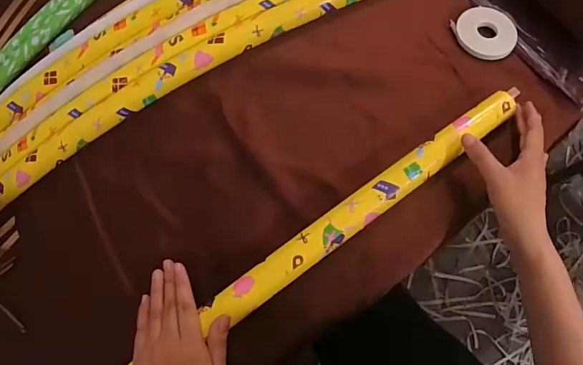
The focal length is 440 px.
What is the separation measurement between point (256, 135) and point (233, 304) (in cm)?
17.7

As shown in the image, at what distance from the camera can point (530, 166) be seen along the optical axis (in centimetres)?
36.5

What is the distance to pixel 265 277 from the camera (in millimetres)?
385

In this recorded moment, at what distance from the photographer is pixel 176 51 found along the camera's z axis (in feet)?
1.578

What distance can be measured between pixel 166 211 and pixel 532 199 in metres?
0.369

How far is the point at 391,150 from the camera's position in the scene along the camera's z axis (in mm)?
436

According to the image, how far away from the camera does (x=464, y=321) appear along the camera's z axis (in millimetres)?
1059

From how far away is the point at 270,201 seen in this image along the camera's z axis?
441 mm

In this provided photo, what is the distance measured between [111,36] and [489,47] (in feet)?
1.487

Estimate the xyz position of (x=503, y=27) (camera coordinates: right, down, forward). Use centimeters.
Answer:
(24.4, -19.2, 46.0)

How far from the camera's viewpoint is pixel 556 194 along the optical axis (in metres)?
1.139

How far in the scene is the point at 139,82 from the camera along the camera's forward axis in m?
0.471

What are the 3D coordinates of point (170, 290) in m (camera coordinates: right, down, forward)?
(-0.116, 0.096, 0.392)

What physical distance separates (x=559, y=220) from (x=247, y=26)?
1.083 meters

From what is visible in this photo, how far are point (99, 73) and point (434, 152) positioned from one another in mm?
396

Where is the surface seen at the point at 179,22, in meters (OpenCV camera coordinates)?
(-0.143, -0.188, 0.496)

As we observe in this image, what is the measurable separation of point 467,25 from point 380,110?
156mm

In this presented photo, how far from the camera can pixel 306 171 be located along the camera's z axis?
442 mm
